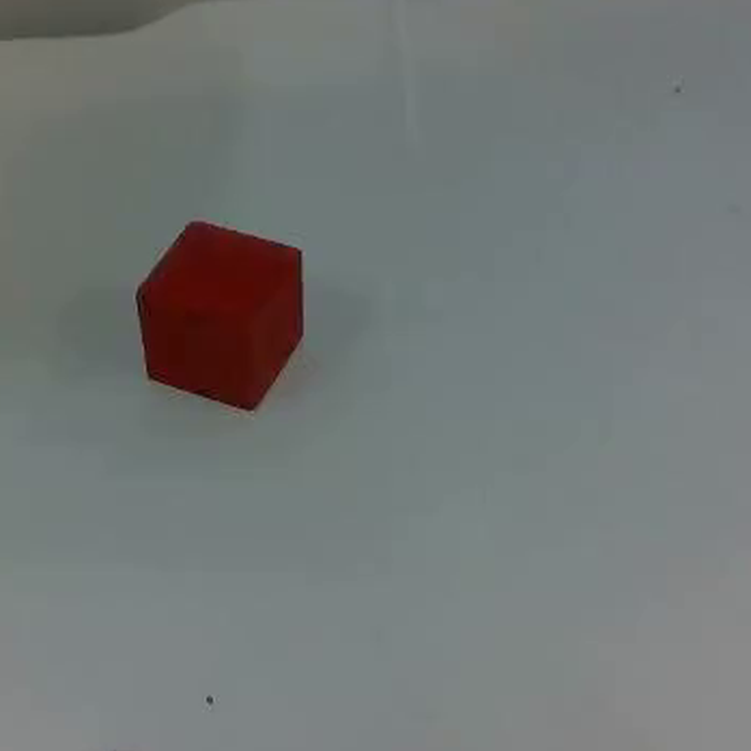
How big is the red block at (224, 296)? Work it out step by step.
Physical size ≈ 6.6 cm
Edges: (194, 393), (244, 235)
Size in pixels = √((244 - 194)² + (393 - 235)²) = 166 px
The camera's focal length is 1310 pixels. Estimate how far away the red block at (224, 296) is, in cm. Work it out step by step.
Depth = focal length · physical size / size in pixels = 1310 · 6.6 / 166 = 52.1 cm
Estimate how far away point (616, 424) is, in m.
0.508
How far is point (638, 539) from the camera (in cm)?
47.1
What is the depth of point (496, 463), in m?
0.499
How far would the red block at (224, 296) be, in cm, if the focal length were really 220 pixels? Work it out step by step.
Depth = focal length · physical size / size in pixels = 220 · 6.6 / 166 = 8.7 cm
